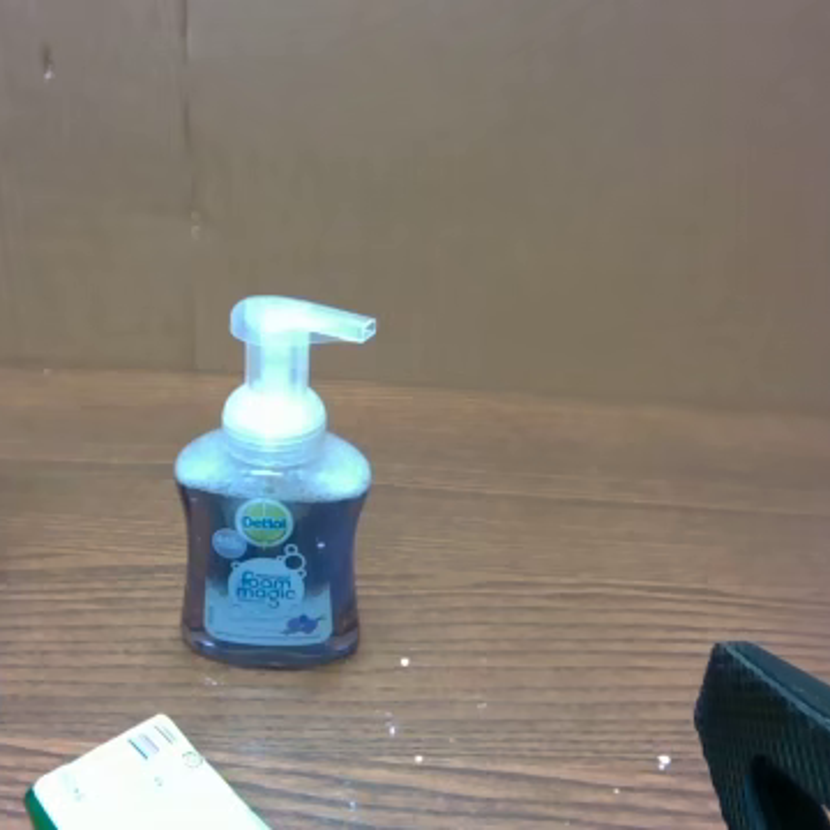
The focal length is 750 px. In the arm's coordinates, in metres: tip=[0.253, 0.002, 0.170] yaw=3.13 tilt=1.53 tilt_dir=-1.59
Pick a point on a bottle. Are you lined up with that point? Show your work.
Bottle: at (270, 473)
Where the gripper would land if lowered straight down: below the image
Gap right in the image ≈ -0.020 m
Gap up in the image ≈ 0.189 m
Image right, in the arm's axes = (cos(yaw), sin(yaw)) = (cos(3.13), sin(3.13)) = (-1.000, 0.012)
Image up, in the arm's axes = (-sin(yaw), cos(yaw)) = (-0.012, -1.000)
Move = gap right × image right + gap up × image up = -0.020 × (-1.000, 0.012) + 0.189 × (-0.012, -1.000) = (0.018, -0.189) m
Goal = tip + move = (0.253, 0.002) + (0.018, -0.189) = (0.271, -0.187) m
Length of the move = √(0.018² + (-0.189)²) = 0.190 m
Lined up (within 0.02 m)? 0.190 ≥ 0.02, so no
